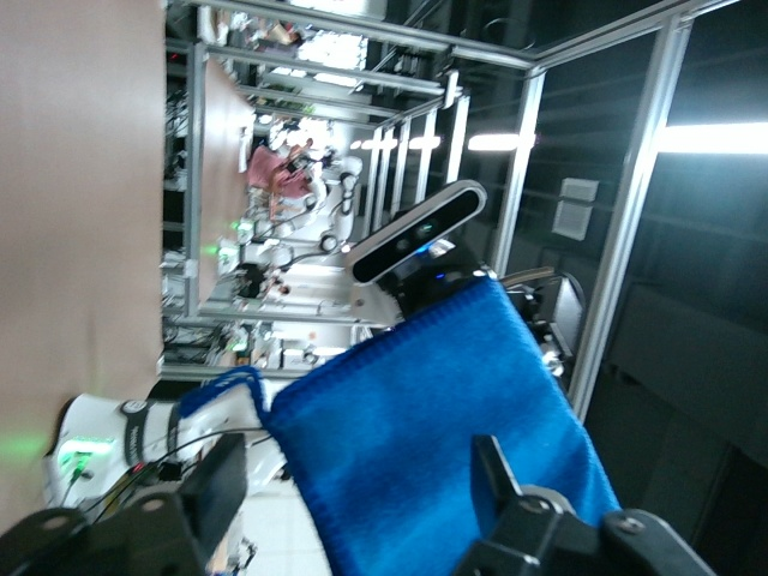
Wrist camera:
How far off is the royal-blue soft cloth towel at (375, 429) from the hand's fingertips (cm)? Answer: 1.9 cm from the fingertips.
